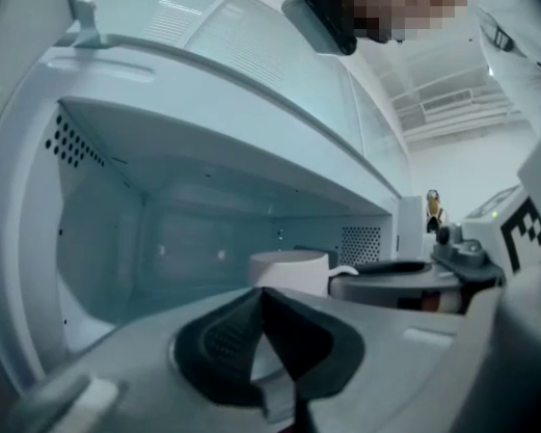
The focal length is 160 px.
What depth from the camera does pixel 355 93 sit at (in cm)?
118.2

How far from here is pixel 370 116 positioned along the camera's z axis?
4.404 feet

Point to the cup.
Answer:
(287, 269)

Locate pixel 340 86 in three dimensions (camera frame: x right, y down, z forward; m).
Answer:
(0.593, -1.042, 1.012)

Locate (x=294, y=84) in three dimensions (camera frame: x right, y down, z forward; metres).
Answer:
(0.146, -0.708, 0.695)

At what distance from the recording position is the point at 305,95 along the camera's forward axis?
74.2 cm

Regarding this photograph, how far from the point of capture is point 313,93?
0.782 meters

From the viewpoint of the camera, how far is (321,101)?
0.826 meters

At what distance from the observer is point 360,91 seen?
1302 mm

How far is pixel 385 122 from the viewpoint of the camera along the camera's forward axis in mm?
1752

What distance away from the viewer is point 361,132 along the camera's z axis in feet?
3.705
